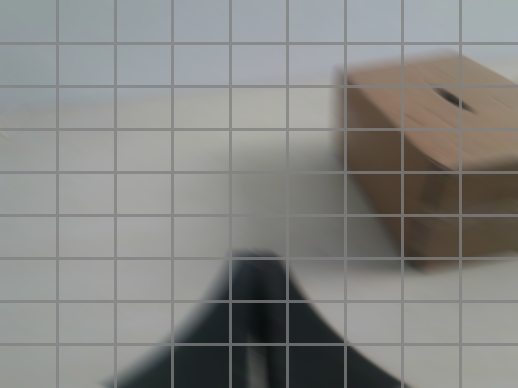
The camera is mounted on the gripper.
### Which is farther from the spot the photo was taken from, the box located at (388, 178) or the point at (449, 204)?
box located at (388, 178)

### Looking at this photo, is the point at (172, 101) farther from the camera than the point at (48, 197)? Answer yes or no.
Yes.

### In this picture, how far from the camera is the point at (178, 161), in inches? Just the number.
19.5

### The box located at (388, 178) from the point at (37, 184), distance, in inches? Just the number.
15.6

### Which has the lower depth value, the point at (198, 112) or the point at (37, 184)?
point at (37, 184)

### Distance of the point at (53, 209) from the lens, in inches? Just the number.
17.2

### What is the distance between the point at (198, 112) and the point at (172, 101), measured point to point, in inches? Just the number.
2.7

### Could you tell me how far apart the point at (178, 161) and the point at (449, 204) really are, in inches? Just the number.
12.6

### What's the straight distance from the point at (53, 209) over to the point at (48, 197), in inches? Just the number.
1.0

